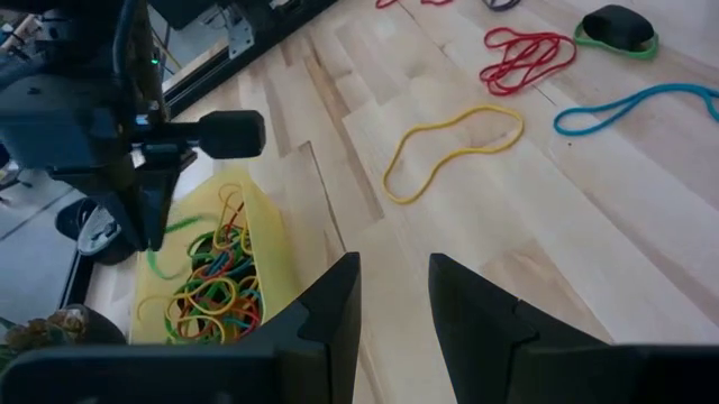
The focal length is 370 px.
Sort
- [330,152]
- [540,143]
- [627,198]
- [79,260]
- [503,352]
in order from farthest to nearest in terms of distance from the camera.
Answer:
1. [79,260]
2. [330,152]
3. [540,143]
4. [627,198]
5. [503,352]

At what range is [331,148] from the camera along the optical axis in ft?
1.293

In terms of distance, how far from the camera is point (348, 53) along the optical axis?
1.576ft

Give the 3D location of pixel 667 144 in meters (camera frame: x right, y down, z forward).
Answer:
(0.201, -0.040, 0.237)

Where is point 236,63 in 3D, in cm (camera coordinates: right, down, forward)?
(-21.3, -24.0, 61.1)

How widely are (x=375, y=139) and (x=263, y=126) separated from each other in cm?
13.8

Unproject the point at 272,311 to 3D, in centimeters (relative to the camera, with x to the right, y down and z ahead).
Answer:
(-6.0, 7.0, 24.0)

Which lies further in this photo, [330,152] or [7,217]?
[7,217]

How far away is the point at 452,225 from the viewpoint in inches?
11.01

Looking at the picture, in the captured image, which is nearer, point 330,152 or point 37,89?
point 37,89

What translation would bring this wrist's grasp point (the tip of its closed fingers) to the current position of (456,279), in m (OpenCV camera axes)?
(0.012, -0.002, -0.025)

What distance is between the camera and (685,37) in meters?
0.270

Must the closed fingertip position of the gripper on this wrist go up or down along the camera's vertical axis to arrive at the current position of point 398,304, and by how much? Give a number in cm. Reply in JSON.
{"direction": "down", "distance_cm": 5.3}

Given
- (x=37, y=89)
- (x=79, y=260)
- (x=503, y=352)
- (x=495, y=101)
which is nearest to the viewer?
(x=503, y=352)

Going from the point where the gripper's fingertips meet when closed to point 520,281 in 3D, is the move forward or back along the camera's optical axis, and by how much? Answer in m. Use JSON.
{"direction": "forward", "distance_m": 0.126}

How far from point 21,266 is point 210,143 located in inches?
136.47

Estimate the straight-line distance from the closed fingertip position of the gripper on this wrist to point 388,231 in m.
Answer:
0.194

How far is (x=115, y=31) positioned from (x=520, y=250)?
11.28 inches

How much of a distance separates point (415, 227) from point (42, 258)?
10.855 feet

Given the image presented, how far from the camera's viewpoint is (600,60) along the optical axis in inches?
11.58

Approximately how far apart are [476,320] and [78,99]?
213 mm

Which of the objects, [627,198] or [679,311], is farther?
[627,198]

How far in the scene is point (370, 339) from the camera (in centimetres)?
26.2

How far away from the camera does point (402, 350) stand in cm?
24.7

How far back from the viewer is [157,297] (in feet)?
1.051

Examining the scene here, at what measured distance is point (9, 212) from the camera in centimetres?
333.4

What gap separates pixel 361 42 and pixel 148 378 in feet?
1.657
